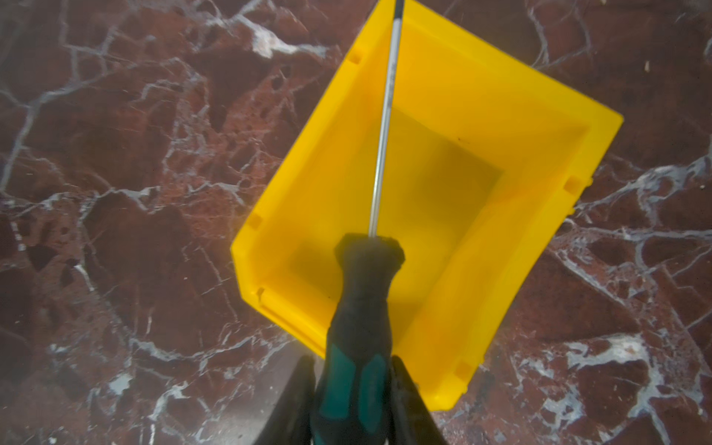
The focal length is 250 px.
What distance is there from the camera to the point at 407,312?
0.186 meters

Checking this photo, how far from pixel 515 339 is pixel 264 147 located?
0.234 m

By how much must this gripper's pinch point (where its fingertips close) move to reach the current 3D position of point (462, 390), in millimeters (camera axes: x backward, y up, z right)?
(-14, -17, 49)

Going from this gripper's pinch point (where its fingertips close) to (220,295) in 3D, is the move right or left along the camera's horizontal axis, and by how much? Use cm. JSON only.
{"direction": "left", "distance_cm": 10.6}

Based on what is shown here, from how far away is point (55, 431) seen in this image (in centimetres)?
21.6

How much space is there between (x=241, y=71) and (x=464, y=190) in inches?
7.97

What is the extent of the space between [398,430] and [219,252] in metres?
0.186

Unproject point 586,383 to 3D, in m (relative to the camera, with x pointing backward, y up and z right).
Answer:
(-0.172, -0.103, 0.164)

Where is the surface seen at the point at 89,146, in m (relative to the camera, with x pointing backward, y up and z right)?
(-0.224, 0.065, -0.234)

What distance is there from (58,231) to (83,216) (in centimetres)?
2.8

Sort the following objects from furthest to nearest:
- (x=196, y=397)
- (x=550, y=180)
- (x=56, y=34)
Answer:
(x=56, y=34) > (x=196, y=397) > (x=550, y=180)

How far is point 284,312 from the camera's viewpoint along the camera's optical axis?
157 mm

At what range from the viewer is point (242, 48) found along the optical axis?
0.693 ft

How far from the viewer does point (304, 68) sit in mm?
204

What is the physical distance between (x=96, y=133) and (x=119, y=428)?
240 millimetres

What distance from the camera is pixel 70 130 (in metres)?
0.227

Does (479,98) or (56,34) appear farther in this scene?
(56,34)

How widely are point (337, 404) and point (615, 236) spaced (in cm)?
22.0

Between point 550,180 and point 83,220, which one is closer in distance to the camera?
point 550,180

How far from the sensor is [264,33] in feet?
0.687

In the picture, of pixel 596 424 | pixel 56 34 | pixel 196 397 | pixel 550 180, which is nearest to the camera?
pixel 550 180

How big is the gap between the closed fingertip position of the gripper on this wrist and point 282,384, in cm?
13.2

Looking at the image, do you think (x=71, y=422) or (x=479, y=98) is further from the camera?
(x=71, y=422)

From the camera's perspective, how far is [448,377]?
0.110m

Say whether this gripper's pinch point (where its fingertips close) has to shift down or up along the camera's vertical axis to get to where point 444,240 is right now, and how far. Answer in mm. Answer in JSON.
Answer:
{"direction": "up", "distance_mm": 39}

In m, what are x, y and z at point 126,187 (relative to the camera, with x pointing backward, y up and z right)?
(-0.218, 0.029, -0.195)

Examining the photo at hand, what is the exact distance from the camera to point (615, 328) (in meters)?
0.171
